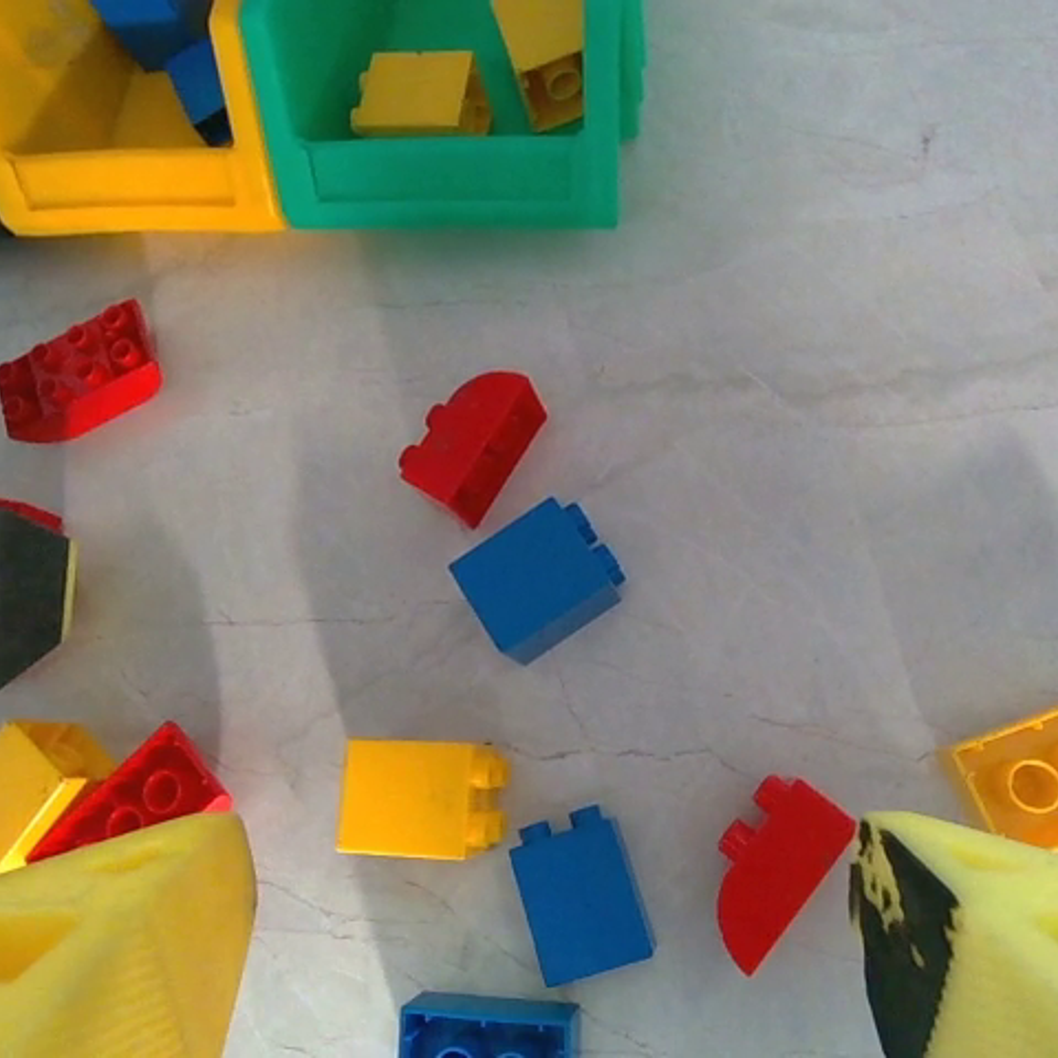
(1) If the yellow brick seen at column 419, row 799 were packed so it is in the same image column as the blue brick seen at column 583, row 893, would that mean pushing it right?
Solution: yes
(2) Suppose the camera faces due south. Is the blue brick seen at column 583, row 893 on the west or east side of the yellow brick seen at column 419, row 799?
Solution: west
